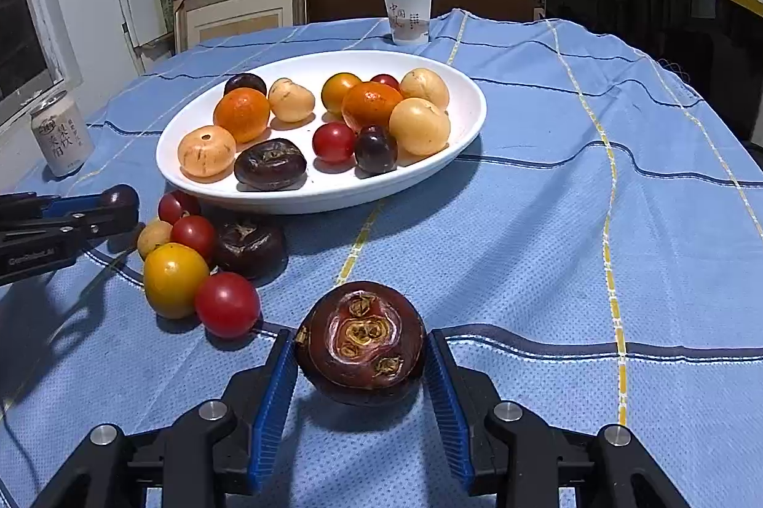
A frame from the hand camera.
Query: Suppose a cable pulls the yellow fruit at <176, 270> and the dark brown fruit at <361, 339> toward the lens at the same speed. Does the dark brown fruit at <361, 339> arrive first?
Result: yes
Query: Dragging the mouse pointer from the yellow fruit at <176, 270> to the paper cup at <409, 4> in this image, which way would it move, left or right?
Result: right
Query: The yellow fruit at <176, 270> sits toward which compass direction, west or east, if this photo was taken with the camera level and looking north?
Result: west
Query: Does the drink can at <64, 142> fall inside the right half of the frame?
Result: no
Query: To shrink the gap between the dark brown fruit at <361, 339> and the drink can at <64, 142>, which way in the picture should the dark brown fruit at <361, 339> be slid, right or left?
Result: left
